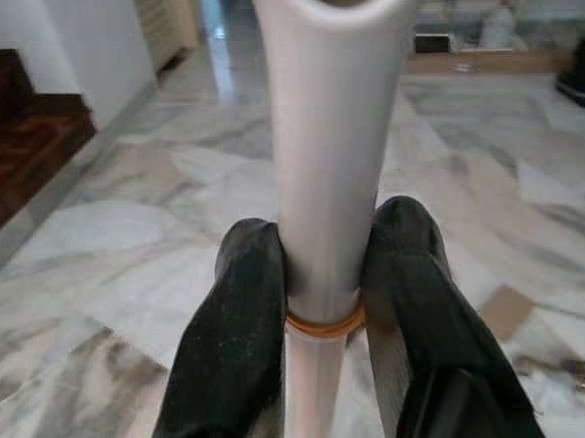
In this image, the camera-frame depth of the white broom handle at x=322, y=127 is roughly 6.5 cm.
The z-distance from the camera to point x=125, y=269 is 113.4 cm.
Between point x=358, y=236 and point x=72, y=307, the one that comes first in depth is point x=358, y=236.
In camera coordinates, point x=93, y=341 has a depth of 96.3 cm.
